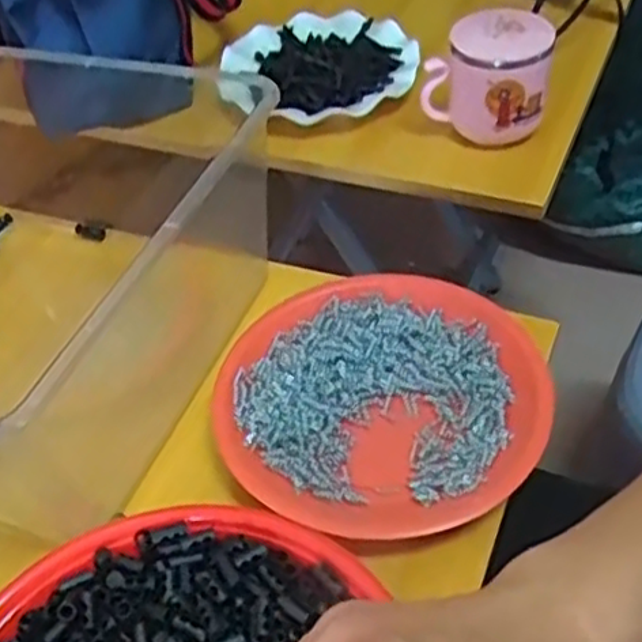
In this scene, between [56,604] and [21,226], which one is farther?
[21,226]

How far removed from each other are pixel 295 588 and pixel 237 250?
277 mm

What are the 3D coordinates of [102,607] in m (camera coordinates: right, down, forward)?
(-0.112, 0.146, 0.409)

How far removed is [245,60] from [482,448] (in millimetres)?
485

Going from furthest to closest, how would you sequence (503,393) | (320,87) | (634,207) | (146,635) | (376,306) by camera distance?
(634,207)
(320,87)
(376,306)
(503,393)
(146,635)

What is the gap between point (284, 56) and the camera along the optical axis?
2.534 ft

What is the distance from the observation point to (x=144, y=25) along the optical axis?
69.8 centimetres

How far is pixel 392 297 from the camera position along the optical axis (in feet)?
1.806

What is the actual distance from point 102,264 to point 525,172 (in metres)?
0.374

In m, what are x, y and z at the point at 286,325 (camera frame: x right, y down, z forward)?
(-0.023, 0.003, 0.534)

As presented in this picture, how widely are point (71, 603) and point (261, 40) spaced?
56.8 centimetres

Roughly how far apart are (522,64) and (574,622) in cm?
48.1

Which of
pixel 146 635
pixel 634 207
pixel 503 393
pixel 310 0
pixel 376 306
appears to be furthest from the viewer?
pixel 634 207

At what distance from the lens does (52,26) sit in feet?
2.215

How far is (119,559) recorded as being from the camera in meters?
0.428

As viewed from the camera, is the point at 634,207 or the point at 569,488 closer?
the point at 569,488

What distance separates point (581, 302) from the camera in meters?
1.401

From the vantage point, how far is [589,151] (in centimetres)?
110.2

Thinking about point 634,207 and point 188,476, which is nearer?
point 188,476

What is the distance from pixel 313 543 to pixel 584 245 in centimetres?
97.7

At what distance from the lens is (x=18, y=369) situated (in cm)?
56.1

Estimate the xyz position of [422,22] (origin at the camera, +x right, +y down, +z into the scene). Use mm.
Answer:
(117, -344, 946)

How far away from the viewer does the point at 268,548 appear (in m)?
0.421
